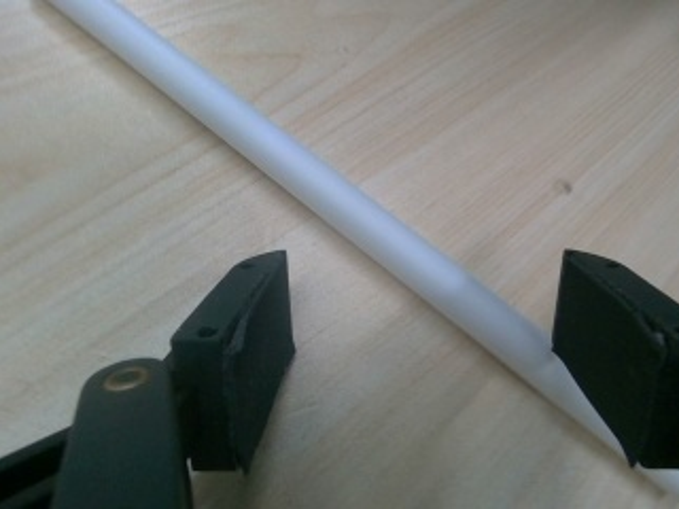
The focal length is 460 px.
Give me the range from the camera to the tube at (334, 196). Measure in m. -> The tube at (334, 196) sits about 0.122 m away.
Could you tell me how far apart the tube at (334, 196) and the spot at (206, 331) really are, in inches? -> My estimate is 2.5 in.
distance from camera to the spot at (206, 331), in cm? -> 6.9 cm or so.
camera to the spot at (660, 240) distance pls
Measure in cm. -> About 13.9 cm from the camera.
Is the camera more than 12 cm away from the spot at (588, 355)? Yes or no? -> No
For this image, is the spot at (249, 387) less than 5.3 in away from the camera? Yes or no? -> Yes
